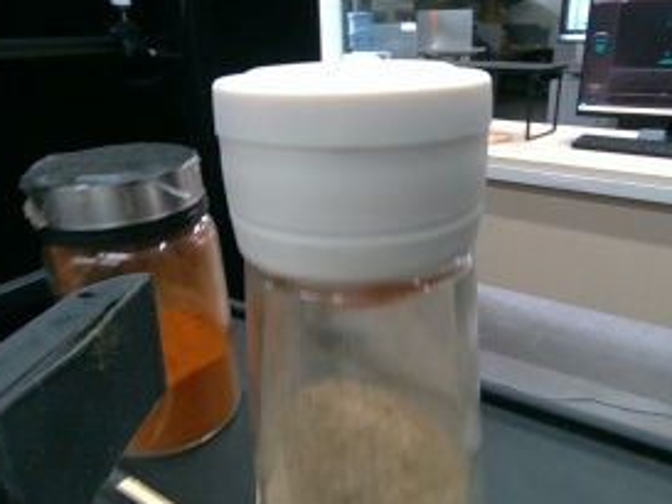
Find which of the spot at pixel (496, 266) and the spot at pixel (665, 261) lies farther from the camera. The spot at pixel (496, 266).
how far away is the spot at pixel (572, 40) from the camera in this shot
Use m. 4.00 m.
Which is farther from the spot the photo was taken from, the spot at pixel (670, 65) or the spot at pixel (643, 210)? The spot at pixel (670, 65).
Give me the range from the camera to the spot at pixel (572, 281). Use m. 1.43 m.
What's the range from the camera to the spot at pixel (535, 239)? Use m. 1.44 m.
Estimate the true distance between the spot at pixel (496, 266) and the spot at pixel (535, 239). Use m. 0.15 m.
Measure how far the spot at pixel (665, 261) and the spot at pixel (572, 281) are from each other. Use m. 0.23 m.
